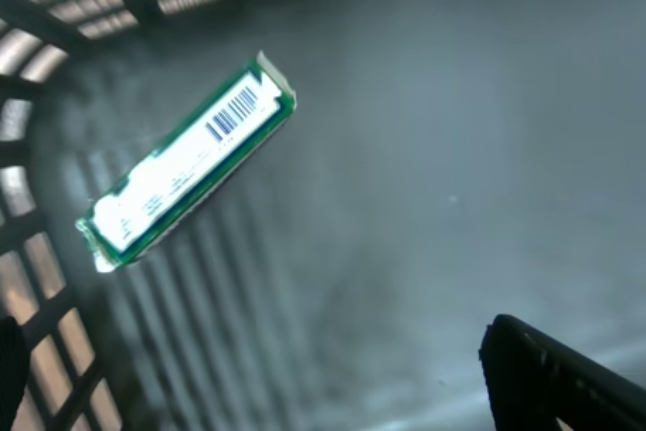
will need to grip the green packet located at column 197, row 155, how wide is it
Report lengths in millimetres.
27 millimetres
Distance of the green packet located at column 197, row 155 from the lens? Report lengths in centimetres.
17.5 centimetres
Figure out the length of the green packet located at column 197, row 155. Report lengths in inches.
3.9 inches
